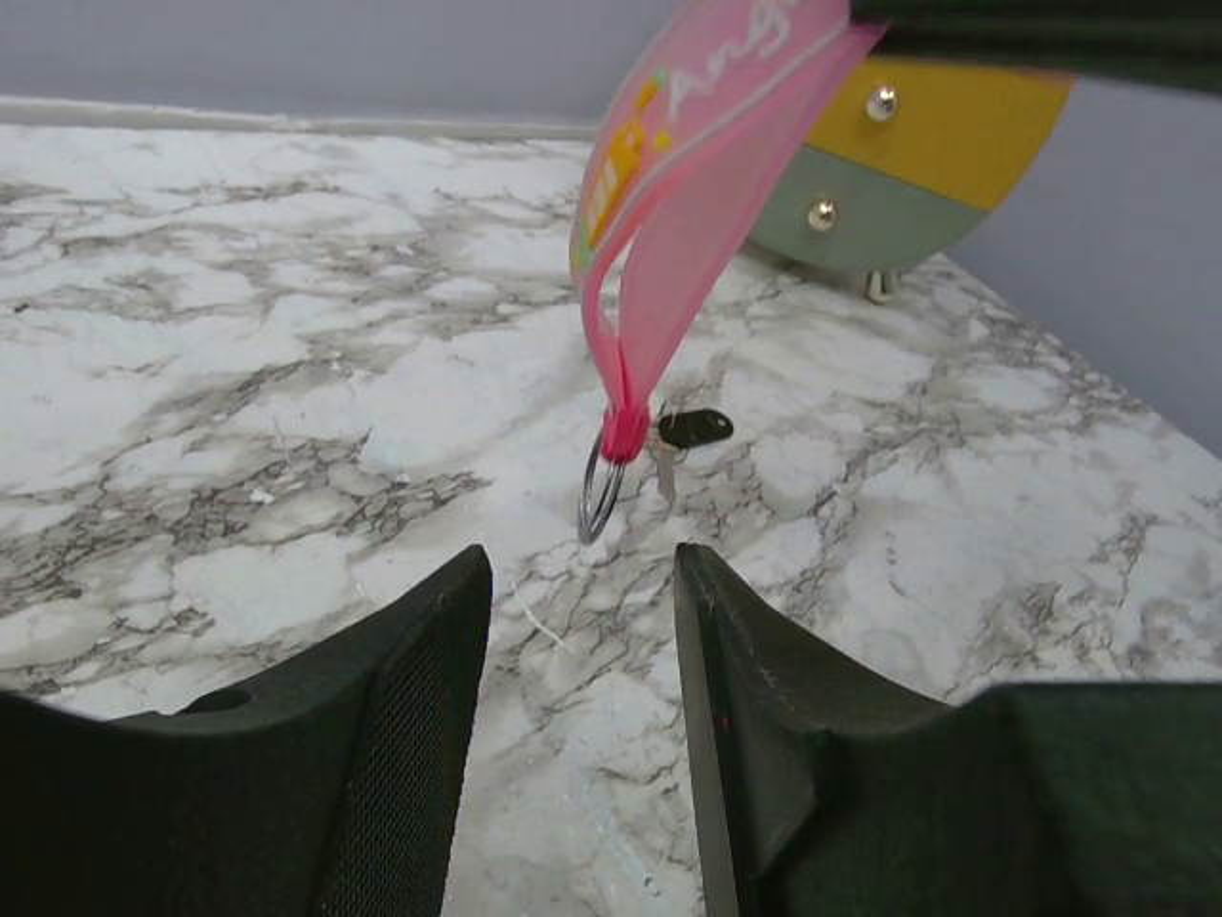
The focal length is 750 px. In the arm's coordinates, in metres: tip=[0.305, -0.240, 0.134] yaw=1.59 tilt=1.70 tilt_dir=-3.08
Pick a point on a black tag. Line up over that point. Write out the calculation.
Black tag: at (684, 430)
Going straight down, the gripper lands at: (581, 561)
Offset right in the picture ≈ 0.080 m
Offset up in the picture ≈ 0.204 m
Picture right, in the arm's axes = (cos(yaw), sin(yaw)) = (cos(1.59), sin(1.59)) = (-0.019, 1.000)
Picture up, in the arm's axes = (-sin(yaw), cos(yaw)) = (-1.000, -0.019)
Move = offset right × picture right + offset up × picture up = 0.080 × (-0.019, 1.000) + 0.204 × (-1.000, -0.019) = (-0.206, 0.076) m
Target = tip + move = (0.305, -0.240) + (-0.206, 0.076) = (0.099, -0.164) m
Length of the move = √((-0.206)² + 0.076²) = 0.220 m
Lined up to begin with (within 0.02 m)? 0.220 ≥ 0.02, so no
